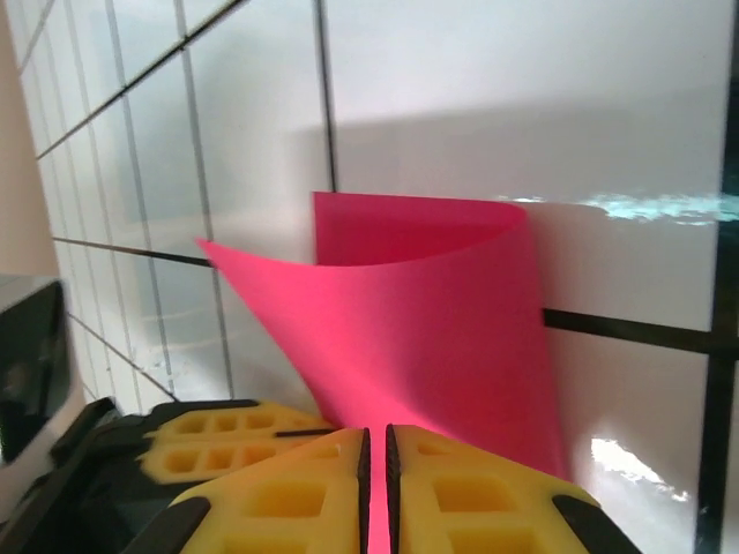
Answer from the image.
What's the depth of the spot at x=539, y=448 in this frame?
About 10.2 centimetres.
What's the z-distance of the spot at x=711, y=214 from the camera?
About 7.3 centimetres.
Need to know the nearer one: the spot at x=97, y=49 or the spot at x=113, y=282.
The spot at x=97, y=49.
